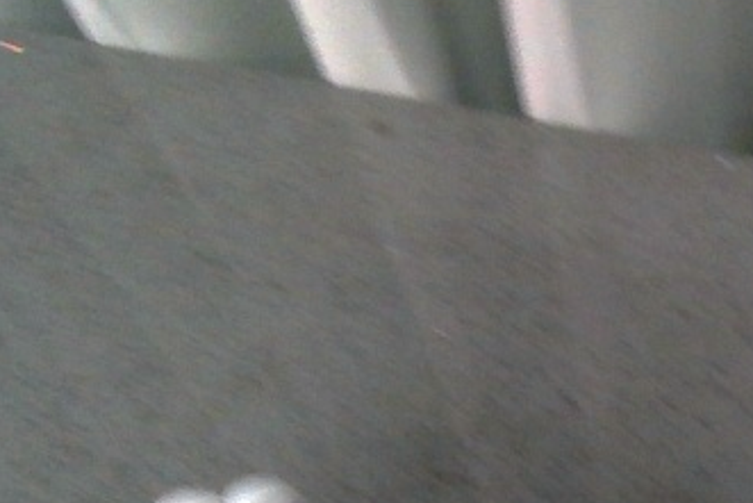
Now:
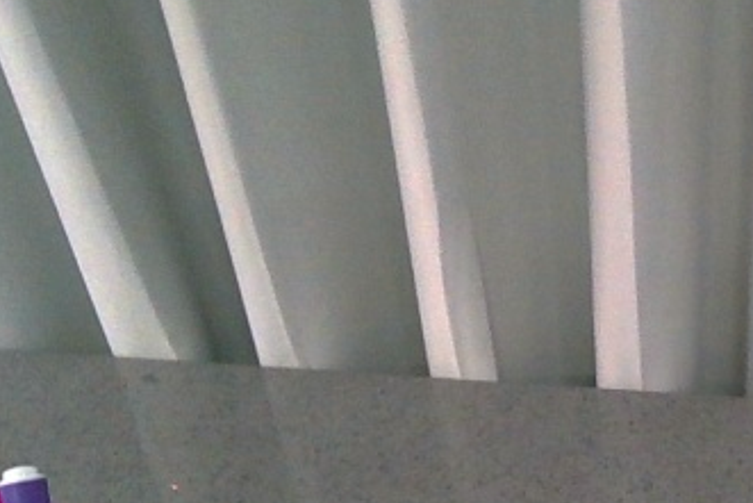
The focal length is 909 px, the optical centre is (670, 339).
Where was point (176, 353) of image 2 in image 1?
[413, 91]
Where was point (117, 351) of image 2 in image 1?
[334, 78]
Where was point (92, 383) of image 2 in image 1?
[307, 130]
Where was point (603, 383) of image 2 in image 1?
out of view
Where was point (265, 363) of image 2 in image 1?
[536, 115]
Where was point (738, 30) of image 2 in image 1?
out of view
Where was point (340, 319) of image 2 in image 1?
[649, 61]
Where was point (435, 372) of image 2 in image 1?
out of view
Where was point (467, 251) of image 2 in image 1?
out of view
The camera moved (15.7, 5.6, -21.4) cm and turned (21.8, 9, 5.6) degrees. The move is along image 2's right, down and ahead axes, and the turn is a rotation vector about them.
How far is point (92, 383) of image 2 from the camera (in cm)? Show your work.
Same point in image 1: (307, 130)
Lens distortion: small
Corrected for the turn = (307, 130) rotated by (-21.8, -9, -5.6) degrees = (128, 525)
Parallax in y = 525 - 383 = 142 px
Pixels from centre = 525 - 339 = 186 px
Depth = (focal length * move down - pixels from centre * move ahead) / parallax = (909 * 5.6 - 186 * (-21.4)) / 142 = (5090.4 - (-3980.4)) / 142 = 9070.8 / 142 = 63.9 cm
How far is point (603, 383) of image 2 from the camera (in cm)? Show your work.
Same point in image 1: out of view, so can't triangulate
Depth ≈ 65.6 cm
